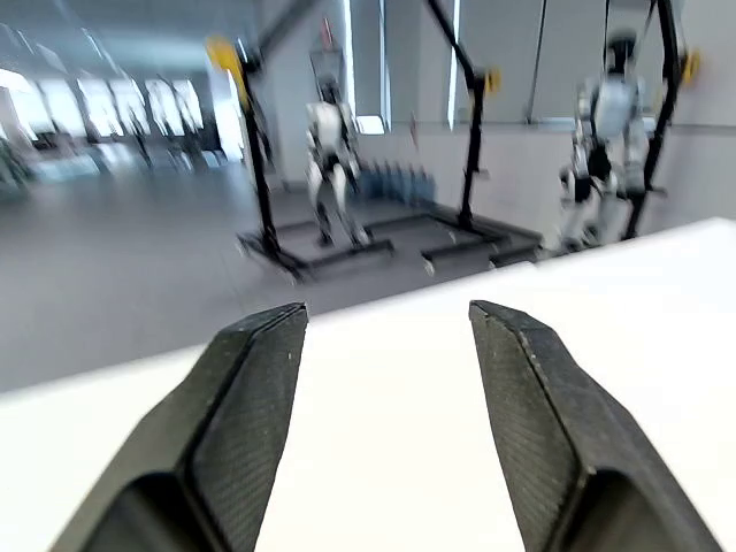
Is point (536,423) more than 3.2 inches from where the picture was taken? no
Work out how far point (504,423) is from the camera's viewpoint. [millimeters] 75
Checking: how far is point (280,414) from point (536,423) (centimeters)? 5.4
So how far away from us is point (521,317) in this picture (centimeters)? 7.7
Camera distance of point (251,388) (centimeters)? 6.6
